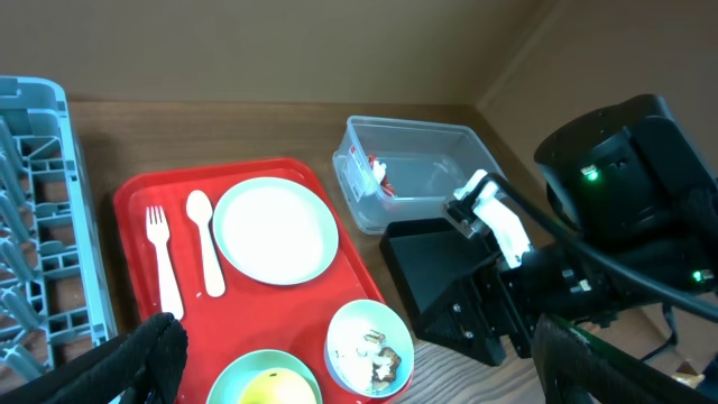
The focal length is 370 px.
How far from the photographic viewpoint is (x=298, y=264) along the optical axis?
52.9 cm

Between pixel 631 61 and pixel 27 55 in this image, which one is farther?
pixel 631 61

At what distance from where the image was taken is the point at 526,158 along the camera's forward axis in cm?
97.4

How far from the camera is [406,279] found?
0.55 metres

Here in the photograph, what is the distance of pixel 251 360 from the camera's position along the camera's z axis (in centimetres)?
39.6

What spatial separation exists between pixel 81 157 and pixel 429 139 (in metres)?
0.58

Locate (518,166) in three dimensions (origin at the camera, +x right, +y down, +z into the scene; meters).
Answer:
(0.425, -0.098, 0.971)

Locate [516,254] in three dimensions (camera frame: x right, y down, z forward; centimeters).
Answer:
(11.5, 3.7, 26.6)

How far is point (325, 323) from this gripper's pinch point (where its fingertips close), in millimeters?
422

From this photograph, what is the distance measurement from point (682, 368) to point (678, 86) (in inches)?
23.20

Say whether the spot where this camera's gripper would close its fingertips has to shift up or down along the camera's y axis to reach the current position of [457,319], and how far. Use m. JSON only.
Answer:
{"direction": "down", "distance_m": 0.053}

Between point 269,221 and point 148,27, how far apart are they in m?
0.32

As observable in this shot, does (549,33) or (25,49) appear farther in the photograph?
(549,33)

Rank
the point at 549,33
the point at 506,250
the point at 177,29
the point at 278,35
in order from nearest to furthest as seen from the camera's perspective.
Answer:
the point at 506,250
the point at 177,29
the point at 278,35
the point at 549,33

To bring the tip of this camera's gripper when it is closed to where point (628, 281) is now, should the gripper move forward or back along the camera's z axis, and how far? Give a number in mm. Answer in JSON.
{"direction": "forward", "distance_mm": 106}

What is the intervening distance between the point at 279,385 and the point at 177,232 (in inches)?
9.84

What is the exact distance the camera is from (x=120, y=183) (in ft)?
1.63

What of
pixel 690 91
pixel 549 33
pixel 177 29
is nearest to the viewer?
pixel 177 29

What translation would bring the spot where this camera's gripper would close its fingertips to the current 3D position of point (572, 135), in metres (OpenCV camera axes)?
(0.128, -0.074, 0.121)

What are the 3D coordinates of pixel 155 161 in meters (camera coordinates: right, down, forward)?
(-0.305, -0.063, 0.539)

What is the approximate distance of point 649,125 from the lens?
7.27 inches

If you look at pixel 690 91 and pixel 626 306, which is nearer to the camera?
pixel 626 306

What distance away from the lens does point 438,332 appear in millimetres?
290

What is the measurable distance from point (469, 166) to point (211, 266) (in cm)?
55.9

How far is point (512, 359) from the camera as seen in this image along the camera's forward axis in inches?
23.09

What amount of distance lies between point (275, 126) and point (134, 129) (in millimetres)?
231

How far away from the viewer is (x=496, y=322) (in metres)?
0.25
